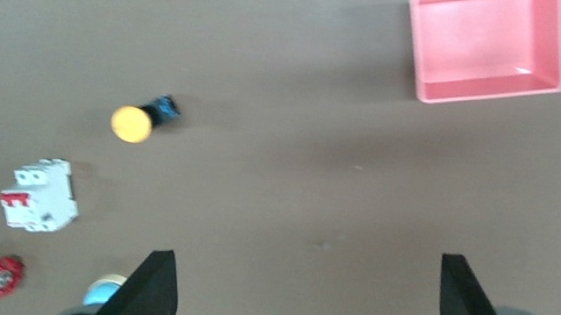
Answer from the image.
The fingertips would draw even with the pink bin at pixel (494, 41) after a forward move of 0.356 metres.
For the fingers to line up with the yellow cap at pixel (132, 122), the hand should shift 0.207 metres to the left.
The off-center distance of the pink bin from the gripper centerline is 0.185 metres to the right.
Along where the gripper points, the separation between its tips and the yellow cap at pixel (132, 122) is 0.311 metres.
